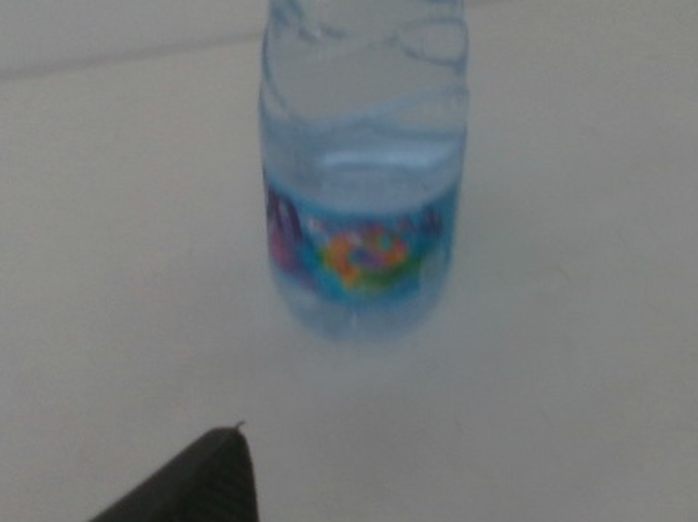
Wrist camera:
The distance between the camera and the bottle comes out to 10 inches.
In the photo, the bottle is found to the left of the gripper.
